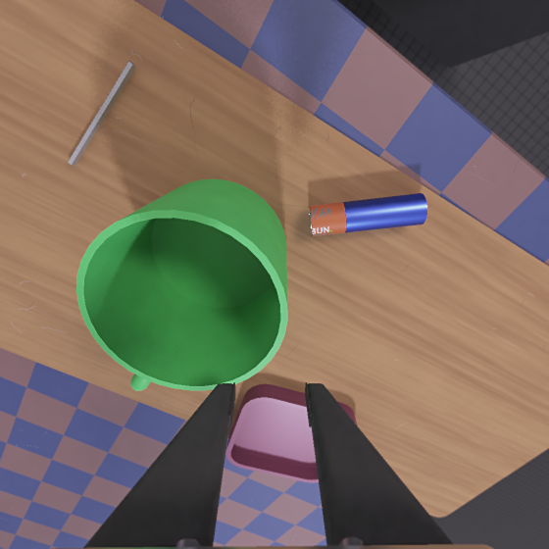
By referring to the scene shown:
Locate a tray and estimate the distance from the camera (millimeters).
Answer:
(274,433), 276 millimeters

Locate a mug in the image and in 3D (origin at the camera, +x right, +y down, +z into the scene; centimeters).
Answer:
[189, 287], at (-5.9, 0.9, 21.2)

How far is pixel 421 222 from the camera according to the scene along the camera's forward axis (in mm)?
174

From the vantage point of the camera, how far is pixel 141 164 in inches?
7.12

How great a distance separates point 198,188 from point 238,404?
0.19 meters

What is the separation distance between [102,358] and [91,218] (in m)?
0.12

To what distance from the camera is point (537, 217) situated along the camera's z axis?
0.19m

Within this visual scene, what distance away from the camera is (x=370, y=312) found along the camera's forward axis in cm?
22.0

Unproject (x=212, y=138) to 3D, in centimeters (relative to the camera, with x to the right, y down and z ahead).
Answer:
(-3.6, -7.8, 17.4)

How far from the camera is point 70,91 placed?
0.544ft

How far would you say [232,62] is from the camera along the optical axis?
6.25 inches

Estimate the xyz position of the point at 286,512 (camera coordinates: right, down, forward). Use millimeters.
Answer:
(14, 264, 338)

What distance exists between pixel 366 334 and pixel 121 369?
0.20 metres

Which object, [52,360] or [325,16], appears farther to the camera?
[52,360]

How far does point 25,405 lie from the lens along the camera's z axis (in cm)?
27.6

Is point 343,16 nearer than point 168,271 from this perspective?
Yes

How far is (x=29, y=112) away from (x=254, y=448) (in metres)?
0.30

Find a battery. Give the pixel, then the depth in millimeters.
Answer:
[368,214], 172 millimeters

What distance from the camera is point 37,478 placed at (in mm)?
325

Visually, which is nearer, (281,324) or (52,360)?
(281,324)
